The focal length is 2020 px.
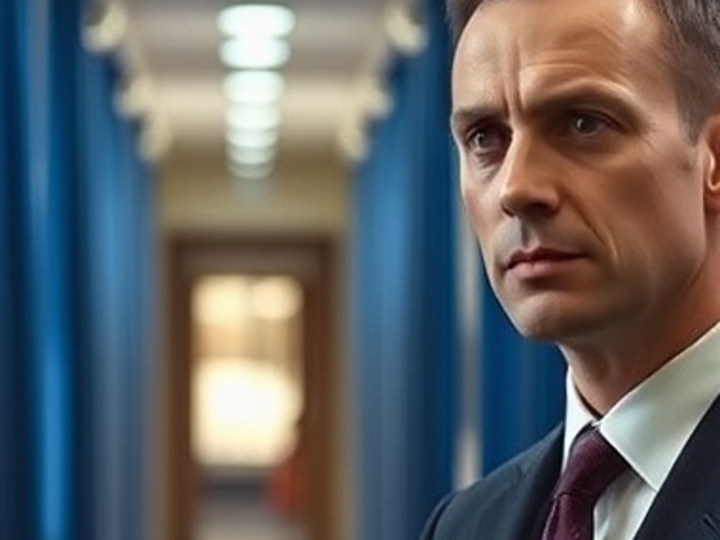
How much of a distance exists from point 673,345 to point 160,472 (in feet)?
43.0

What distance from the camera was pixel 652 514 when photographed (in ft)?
4.72

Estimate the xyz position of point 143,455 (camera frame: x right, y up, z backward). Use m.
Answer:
(-1.16, -0.99, -10.71)

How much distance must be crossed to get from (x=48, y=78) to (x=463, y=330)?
163 cm

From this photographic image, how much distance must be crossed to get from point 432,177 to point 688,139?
548 cm

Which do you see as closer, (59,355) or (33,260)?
(33,260)

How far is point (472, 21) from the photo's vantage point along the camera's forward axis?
1.57m

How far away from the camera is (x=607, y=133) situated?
57.9 inches

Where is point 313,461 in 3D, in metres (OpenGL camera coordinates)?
(-0.35, -1.43, -15.03)

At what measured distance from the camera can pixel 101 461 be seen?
25.8ft

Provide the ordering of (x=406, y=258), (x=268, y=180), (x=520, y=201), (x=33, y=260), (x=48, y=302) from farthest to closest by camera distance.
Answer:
(x=268, y=180) → (x=406, y=258) → (x=48, y=302) → (x=33, y=260) → (x=520, y=201)

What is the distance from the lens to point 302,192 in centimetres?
1430

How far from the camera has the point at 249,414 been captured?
83.0 ft

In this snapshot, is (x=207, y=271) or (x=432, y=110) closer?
(x=432, y=110)

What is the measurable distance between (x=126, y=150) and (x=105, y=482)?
7.55 feet

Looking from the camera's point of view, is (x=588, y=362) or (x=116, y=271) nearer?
(x=588, y=362)

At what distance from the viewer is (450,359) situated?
22.7ft

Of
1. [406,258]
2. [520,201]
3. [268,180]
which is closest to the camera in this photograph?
[520,201]

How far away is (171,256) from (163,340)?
644 millimetres

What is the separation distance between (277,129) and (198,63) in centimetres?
268

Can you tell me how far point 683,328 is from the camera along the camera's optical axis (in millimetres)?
1501

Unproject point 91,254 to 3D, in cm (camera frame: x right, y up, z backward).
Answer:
(-99, 6, -741)

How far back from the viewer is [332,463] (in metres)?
15.0
